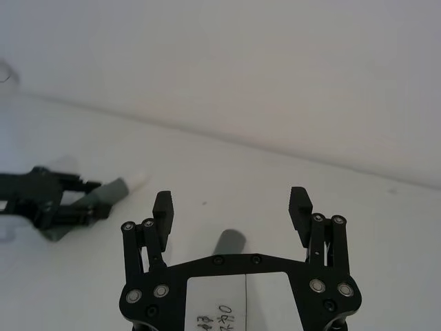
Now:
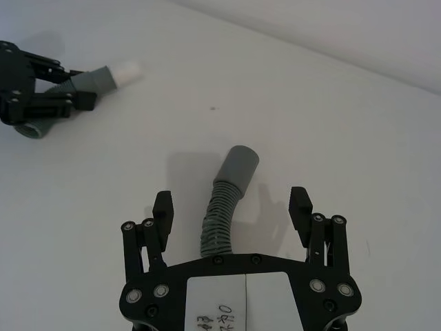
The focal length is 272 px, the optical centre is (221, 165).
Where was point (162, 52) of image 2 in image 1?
[162, 163]
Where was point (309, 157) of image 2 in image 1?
[289, 233]
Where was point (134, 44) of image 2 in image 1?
[139, 158]
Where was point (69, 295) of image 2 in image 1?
out of view
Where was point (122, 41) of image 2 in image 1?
[130, 157]
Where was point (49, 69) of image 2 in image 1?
[75, 182]
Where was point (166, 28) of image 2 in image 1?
[164, 145]
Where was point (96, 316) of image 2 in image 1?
out of view
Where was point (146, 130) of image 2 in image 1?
hidden
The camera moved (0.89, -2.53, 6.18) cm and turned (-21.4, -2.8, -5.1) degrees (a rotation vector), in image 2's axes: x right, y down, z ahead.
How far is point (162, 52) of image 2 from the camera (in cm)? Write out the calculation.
Match in image 1: (162, 163)
Lens distortion: small
Without the rotation = (162, 163) rotated by (21.4, 2.8, 5.1) degrees = (177, 52)
Shift in x = 177 - 162 = 15 px
Pixels from centre = 177 - 221 = -44 px
Depth = (focal length * move right - pixels from centre * move ahead) / shift = (272 * 0.89 - (-44) * 6.18) / 15 = (242.08 - (-271.92)) / 15 = 514 / 15 = 34.3 cm
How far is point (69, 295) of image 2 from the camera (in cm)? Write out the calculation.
Match in image 1: out of view, so can't triangulate
Estimated depth ≈ 18.4 cm
